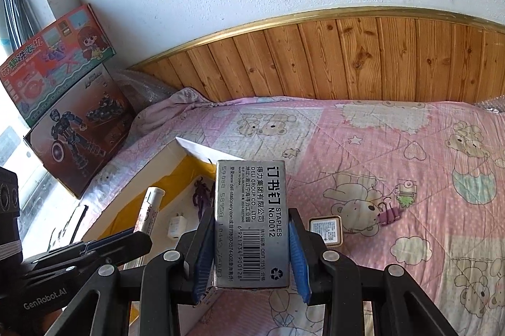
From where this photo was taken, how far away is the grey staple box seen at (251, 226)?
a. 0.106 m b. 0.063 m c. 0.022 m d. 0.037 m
a

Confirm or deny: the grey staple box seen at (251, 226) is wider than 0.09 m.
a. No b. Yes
a

